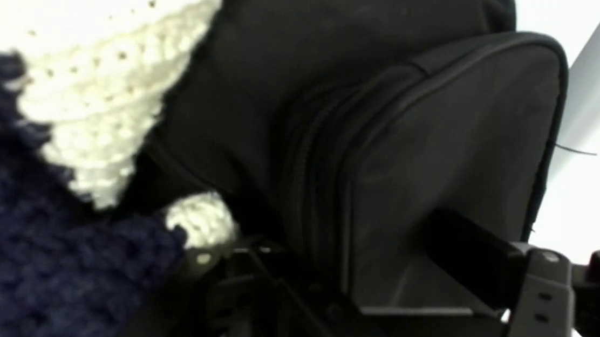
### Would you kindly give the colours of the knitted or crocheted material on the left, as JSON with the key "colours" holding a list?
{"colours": ["navy blue", "cream white"]}

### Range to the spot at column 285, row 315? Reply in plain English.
I'd estimate 98 mm.

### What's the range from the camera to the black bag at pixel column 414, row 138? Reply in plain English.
127 mm, roughly.

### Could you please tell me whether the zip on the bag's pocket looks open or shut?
It looks shut

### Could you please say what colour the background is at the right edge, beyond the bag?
White or very pale grey

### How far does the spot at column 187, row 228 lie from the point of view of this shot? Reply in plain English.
Close to 117 mm.

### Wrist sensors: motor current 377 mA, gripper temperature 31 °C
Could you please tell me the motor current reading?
The motor current reading is 377 mA.

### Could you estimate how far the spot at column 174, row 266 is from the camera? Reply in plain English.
Depth: 110 mm.

